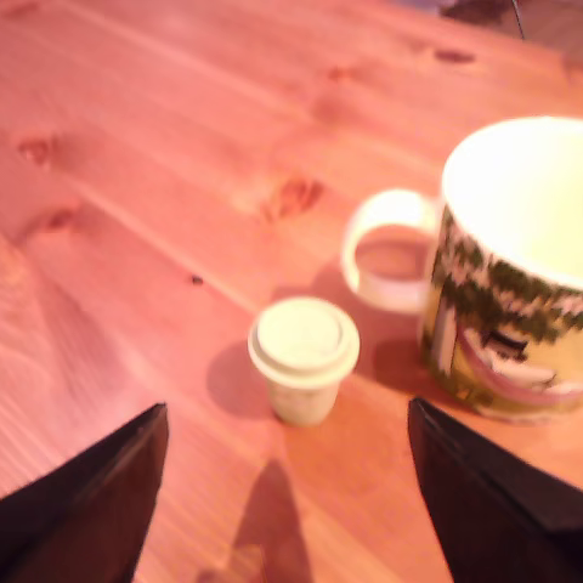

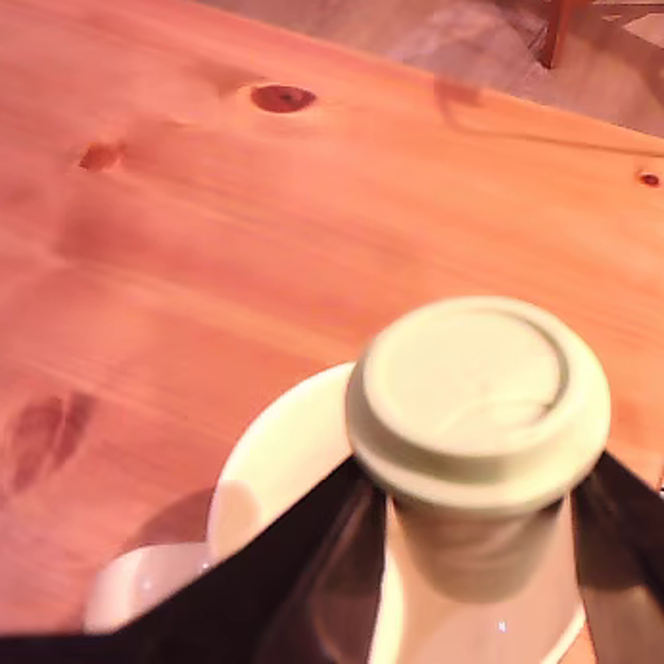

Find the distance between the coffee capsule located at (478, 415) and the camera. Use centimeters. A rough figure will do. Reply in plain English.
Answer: That's 11cm.
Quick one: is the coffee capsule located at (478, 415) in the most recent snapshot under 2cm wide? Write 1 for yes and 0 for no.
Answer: 0
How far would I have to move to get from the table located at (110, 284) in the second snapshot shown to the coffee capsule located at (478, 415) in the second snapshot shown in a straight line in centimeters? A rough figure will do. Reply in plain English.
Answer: That's roughly 24cm.
